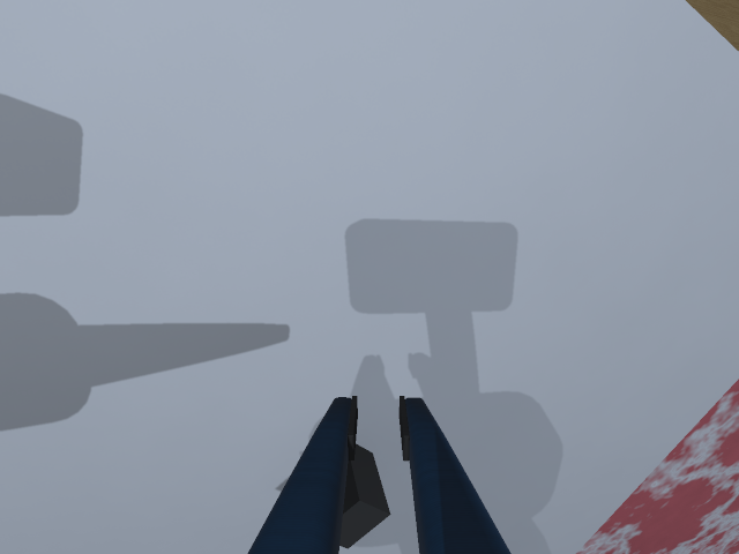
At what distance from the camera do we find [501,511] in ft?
0.922

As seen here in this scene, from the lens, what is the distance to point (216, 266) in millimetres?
145

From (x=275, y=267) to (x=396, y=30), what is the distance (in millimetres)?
96

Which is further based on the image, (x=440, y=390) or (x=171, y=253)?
(x=440, y=390)

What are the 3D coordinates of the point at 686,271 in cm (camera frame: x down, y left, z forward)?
(-0.3, -18.1, 21.2)

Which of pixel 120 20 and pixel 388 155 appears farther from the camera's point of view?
pixel 388 155

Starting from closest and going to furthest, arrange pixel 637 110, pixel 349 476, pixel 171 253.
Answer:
1. pixel 171 253
2. pixel 637 110
3. pixel 349 476

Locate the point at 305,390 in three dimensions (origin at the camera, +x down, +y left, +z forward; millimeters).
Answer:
(56, 32, 183)

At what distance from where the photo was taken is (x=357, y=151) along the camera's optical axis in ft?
0.455

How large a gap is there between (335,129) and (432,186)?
45 mm

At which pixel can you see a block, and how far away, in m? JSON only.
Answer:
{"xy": [361, 499], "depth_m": 0.175}

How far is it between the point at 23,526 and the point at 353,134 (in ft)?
0.785

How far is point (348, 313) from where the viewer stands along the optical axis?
0.169 m

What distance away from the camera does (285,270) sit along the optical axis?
153 millimetres

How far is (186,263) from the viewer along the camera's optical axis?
0.142 metres

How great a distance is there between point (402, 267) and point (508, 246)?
52mm

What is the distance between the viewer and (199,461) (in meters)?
0.187

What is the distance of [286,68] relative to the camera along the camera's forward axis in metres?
0.122
